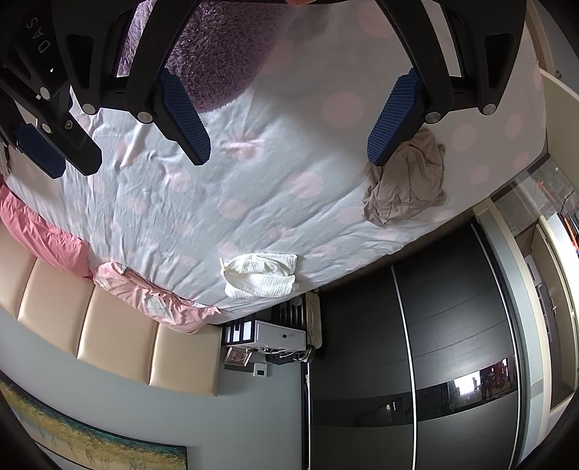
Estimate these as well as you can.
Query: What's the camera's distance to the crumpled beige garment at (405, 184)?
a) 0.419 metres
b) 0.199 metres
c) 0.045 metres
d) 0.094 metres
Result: a)
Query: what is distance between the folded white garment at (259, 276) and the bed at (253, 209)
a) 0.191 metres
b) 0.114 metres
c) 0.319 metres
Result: c)
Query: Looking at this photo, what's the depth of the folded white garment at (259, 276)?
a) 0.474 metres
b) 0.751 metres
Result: b)
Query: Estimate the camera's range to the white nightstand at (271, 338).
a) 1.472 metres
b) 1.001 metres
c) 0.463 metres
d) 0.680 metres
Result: a)
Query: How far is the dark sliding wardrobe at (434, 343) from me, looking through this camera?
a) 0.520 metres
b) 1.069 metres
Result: b)
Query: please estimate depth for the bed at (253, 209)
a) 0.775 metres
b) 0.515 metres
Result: b)
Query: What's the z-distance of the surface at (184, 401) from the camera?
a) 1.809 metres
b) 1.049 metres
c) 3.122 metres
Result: b)
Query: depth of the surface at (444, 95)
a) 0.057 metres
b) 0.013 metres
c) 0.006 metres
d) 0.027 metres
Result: a)
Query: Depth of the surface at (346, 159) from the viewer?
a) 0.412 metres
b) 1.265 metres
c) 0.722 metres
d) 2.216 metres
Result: a)
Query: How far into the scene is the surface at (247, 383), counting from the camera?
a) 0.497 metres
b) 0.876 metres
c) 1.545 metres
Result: c)
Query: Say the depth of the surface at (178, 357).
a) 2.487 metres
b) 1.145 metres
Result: b)
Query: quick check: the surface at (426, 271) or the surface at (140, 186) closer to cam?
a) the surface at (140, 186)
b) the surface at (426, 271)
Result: a)
